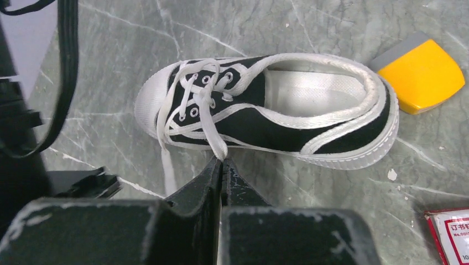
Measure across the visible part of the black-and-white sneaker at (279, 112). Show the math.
Physical size ≈ 23.0 cm
Edge pixels: (137, 119), (397, 108)
Apparent size = √((397 - 137)² + (119 - 108)²) = 260 px
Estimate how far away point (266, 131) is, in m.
0.162
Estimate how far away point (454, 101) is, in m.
0.175
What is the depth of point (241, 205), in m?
0.079
